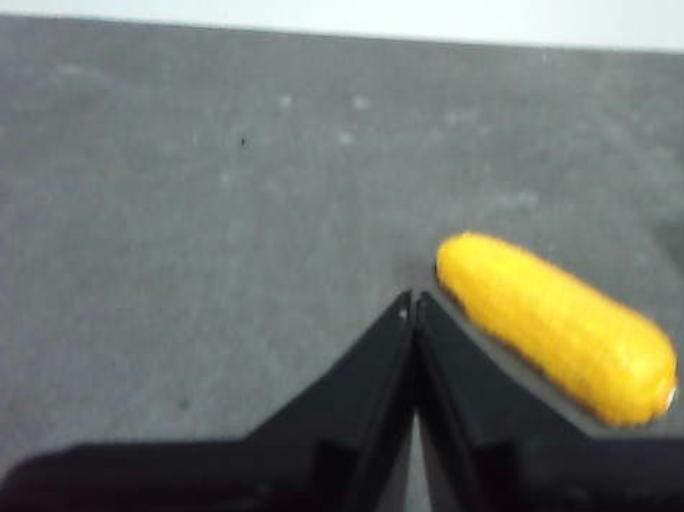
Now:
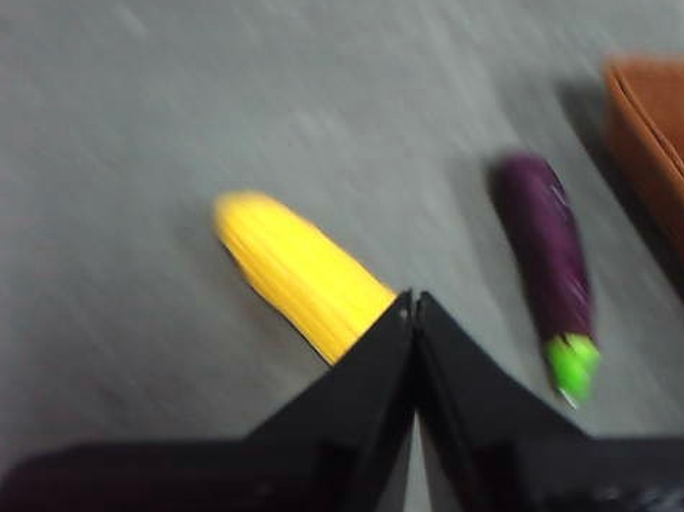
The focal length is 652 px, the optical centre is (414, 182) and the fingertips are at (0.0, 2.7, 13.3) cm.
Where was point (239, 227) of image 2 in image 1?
[459, 259]
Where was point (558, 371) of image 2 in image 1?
out of view
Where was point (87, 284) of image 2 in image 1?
[323, 311]
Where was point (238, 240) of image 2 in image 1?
[460, 272]
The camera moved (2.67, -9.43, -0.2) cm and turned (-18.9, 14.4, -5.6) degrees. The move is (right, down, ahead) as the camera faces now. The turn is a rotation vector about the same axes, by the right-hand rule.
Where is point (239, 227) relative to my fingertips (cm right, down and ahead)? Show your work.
Same point in image 1: (459, 259)
Lens distortion: small
Without the rotation = (459, 259) rotated by (18.9, -14.4, 5.6) degrees = (295, 36)
Disparity in y = 36 − 227 = -191 px
Pixels from centre = 36 − 182 = -146 px
Depth = (focal length × move down − pixels from centre × move ahead) ÷ disparity = (652 × (-9.43) − (-146) × (-0.2)) ÷ (-191) = (-6148.36 − 29.2) ÷ (-191) = -6177.56 ÷ (-191) = 32.3 cm
Right of the camera = (x − centre x) × depth ÷ focal length = (239 − 414) × 32.3 ÷ 652 = -8.7 cm
Down from the camera = (y − centre y) × depth ÷ focal length = (227 − 182) × 32.3 ÷ 652 = 2.2 cm
From the fingertips = (right, down, depth) − fingertips = (-8.7, 2.2, 32.3) − (0.0, 2.7, 13.3) = (-8.7, -0.5, 19.0) cm
Between the fingers? no
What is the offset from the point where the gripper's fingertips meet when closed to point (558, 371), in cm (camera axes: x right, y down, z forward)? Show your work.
Same point in image 1: out of view, so can't triangulate
Estimated depth ≈ 35.9 cm
Right of the camera = (x − centre x) × depth ÷ focal length = (558 − 414) × 35.9 ÷ 652 = 7.9 cm
Down from the camera = (y − centre y) × depth ÷ focal length = (371 − 182) × 35.9 ÷ 652 = 10.4 cm
From the fingertips = (right, down, depth) − fingertips = (7.9, 10.4, 35.9) − (0.0, 2.7, 13.3) = (7.9, 7.7, 22.6) cm
Between the fingers? no
